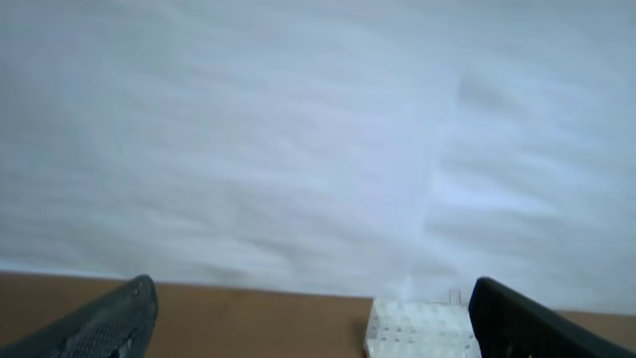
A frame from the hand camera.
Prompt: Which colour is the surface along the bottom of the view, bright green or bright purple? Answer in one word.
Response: Brown.

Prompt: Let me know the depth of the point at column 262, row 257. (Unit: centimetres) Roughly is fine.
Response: Estimated at 62 centimetres.

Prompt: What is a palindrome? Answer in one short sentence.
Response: It is a word or phrase that reads the same forwards and backwards.

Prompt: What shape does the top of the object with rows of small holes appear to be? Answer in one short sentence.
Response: It looks roughly rectangular.

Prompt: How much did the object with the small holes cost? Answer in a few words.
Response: Can't tell from the photo.

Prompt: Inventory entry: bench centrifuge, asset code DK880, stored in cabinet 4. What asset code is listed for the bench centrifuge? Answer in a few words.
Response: Asset code DK880.

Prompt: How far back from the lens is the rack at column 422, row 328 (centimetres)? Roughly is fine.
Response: The rack at column 422, row 328 sits about 47 centimetres away.

